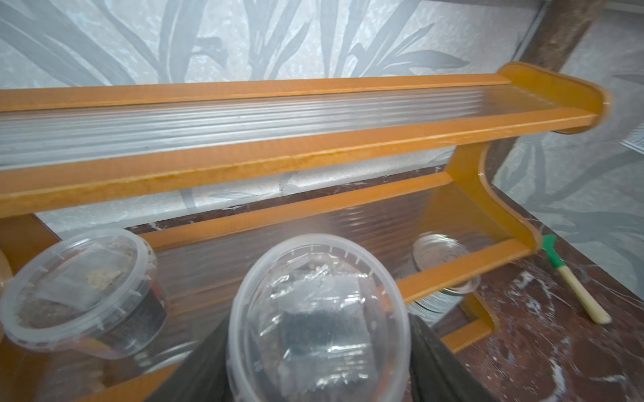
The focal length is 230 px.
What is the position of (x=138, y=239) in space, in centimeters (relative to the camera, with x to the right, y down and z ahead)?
(-12.7, 2.6, 15.7)

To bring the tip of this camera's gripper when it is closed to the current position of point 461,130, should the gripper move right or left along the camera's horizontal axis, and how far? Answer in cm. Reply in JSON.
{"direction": "right", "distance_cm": 9.6}

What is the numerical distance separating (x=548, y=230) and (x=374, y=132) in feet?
2.068

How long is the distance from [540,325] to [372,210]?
0.350 metres

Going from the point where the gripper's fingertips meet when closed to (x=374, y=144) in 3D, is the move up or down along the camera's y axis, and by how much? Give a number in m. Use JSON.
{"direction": "up", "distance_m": 0.080}

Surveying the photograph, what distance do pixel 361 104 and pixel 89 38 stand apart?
36.6 centimetres

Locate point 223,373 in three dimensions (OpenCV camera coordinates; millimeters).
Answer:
(-34, 57, 79)

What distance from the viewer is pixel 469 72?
0.558 metres

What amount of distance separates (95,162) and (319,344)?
11.7 cm

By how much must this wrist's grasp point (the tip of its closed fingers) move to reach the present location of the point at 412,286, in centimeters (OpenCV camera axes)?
(8.8, 2.9, 12.4)

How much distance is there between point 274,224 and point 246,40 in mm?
284

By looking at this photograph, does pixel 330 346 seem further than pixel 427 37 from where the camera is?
No

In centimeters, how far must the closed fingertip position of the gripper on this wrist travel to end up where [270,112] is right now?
12.9

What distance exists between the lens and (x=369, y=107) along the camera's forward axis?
0.178 m

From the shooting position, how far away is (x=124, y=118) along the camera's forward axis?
13.4cm

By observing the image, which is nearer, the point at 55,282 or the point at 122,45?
the point at 55,282

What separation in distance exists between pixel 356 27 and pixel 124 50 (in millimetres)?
357

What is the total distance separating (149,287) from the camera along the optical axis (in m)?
0.148

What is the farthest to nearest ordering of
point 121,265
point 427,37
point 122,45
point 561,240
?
point 561,240 → point 427,37 → point 122,45 → point 121,265

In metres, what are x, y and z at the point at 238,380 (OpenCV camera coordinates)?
(-0.025, 0.052, 0.070)

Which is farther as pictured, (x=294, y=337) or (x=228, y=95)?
(x=228, y=95)

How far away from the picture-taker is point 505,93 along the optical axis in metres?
0.234

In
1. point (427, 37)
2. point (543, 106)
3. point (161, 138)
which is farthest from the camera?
point (427, 37)

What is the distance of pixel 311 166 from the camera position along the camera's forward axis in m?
0.123

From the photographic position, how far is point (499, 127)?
0.162 metres

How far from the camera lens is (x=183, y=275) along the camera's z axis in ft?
0.690

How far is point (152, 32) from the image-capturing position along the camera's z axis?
1.008 feet
